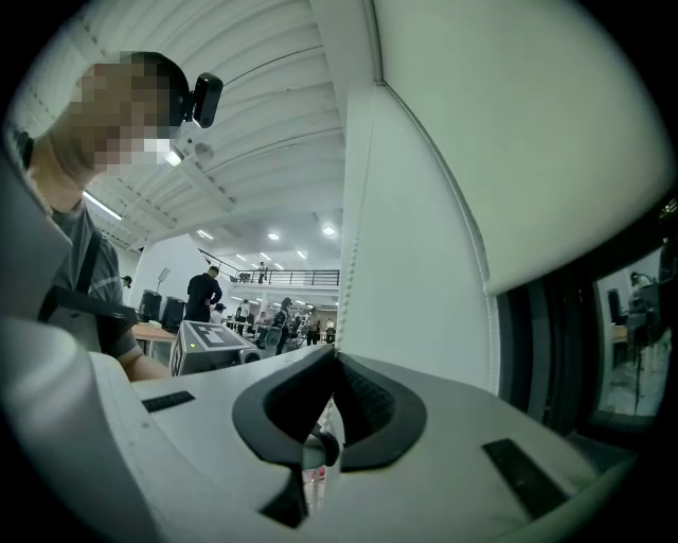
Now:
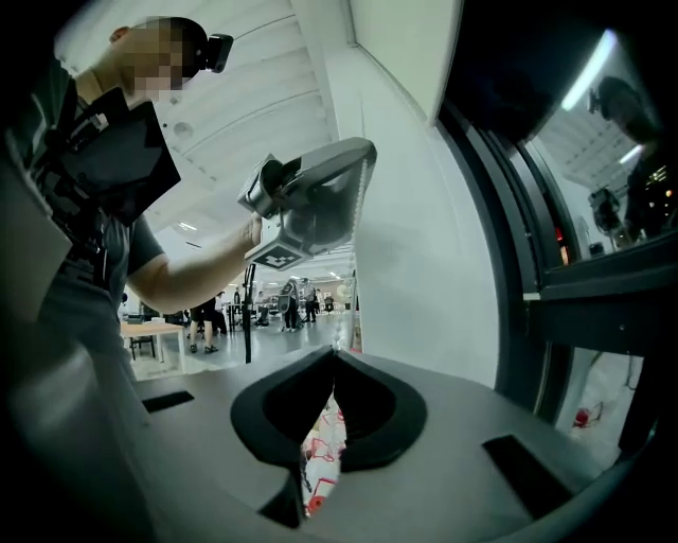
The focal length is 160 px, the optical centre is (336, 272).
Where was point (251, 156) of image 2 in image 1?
[271, 184]
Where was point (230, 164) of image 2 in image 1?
[250, 189]
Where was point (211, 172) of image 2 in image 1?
[230, 193]
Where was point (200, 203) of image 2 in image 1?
[217, 219]
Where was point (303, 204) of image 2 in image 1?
moved
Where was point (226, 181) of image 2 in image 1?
[244, 204]
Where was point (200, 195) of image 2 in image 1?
[218, 213]
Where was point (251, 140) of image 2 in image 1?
[272, 169]
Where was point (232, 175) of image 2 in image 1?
[251, 199]
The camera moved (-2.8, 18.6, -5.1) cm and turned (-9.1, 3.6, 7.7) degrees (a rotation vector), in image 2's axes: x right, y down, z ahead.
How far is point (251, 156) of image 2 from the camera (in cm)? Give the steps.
In image 1: (271, 184)
Lens distortion: too large to triangulate
Depth by eye ~ 150.4 cm
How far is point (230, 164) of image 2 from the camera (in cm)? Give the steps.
In image 1: (250, 189)
Lens distortion: too large to triangulate
Depth by eye ~ 155.3 cm
